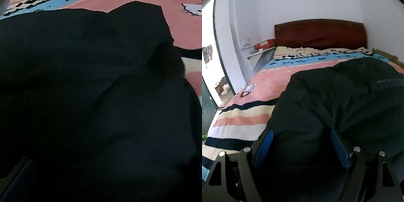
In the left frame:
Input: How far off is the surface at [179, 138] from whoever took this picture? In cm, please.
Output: Close to 12.2 cm.
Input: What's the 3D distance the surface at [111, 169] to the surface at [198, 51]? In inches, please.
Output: Best guess: 10.6 in.
